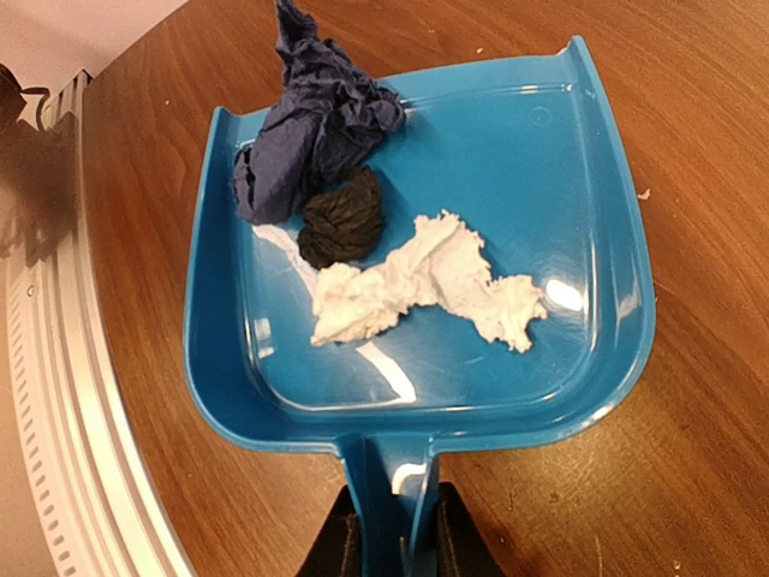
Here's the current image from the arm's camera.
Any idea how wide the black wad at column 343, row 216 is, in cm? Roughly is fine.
2 cm
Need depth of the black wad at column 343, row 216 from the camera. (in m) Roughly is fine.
0.10 m
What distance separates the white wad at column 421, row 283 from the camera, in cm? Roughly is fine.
10 cm
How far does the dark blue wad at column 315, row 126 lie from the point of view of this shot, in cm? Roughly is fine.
10 cm
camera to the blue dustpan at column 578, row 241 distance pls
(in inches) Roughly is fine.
4 in
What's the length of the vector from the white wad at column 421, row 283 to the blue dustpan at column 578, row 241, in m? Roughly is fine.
0.04 m
